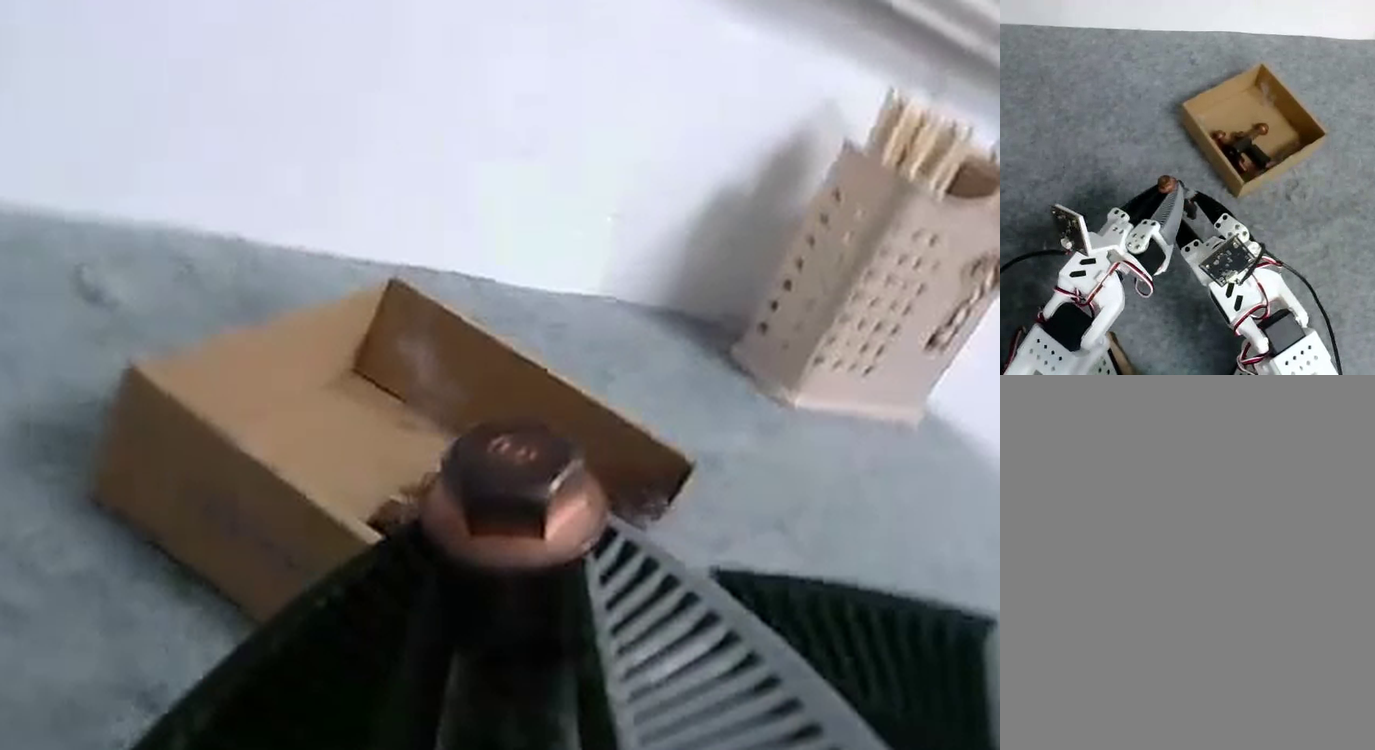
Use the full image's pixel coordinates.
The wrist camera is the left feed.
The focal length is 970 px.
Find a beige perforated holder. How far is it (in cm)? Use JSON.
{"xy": [893, 283], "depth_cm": 59.3}
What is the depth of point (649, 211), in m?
0.623
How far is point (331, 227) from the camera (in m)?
0.524
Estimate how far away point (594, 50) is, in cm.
53.6
